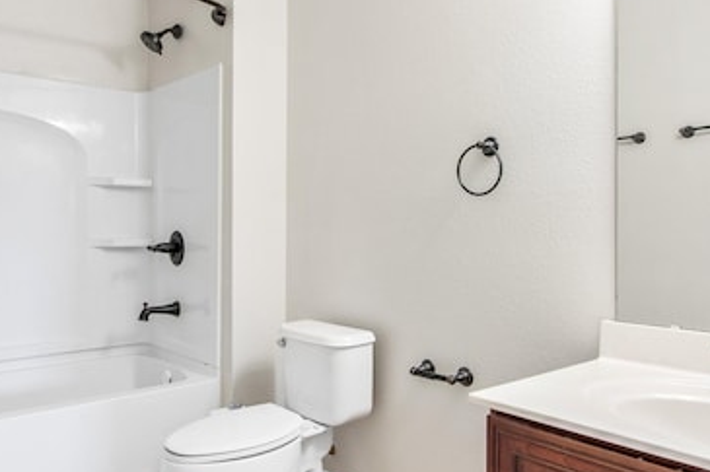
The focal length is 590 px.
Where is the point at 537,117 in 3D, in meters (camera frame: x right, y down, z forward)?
(0.55, -0.36, 1.77)

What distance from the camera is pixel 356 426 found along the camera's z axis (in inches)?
95.8

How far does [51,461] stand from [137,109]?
6.08 feet

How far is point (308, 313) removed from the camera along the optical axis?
104 inches

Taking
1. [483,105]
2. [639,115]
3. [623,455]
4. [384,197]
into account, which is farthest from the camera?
[384,197]

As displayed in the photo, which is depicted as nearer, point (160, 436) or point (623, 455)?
point (623, 455)

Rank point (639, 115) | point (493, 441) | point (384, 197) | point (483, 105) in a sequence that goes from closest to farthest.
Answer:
point (493, 441)
point (639, 115)
point (483, 105)
point (384, 197)

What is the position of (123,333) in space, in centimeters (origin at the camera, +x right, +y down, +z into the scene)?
(-127, 53, 326)

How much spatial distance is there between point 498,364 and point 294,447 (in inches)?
30.1

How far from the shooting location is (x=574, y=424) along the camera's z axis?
110cm

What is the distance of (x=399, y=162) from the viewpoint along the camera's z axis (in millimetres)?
2209

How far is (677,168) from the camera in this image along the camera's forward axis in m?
1.49

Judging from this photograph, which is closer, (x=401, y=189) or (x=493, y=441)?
(x=493, y=441)

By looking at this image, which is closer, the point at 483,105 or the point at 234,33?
the point at 483,105

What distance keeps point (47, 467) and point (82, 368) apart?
851 millimetres

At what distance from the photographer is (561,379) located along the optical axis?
140 centimetres

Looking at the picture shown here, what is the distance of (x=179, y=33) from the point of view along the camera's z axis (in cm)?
293

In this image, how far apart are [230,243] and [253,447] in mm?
958

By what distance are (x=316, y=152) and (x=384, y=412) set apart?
113 cm

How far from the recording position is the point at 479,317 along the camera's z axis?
194 centimetres

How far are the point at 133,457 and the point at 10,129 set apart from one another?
1.72 m

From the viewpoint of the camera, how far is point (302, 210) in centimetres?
267

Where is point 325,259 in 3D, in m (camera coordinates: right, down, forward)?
(-0.12, 0.10, 2.54)
